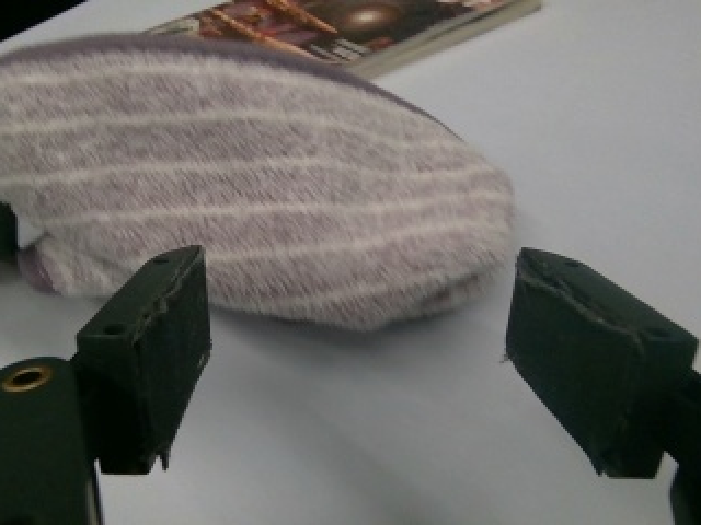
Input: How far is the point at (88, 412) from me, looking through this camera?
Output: 64 millimeters
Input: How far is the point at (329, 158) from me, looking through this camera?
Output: 154 millimeters
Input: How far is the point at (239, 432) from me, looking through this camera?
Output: 151 millimeters
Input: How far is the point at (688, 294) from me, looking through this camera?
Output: 172 millimeters
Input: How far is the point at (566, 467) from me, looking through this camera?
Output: 138 millimeters
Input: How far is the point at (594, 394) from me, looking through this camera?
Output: 77 millimeters
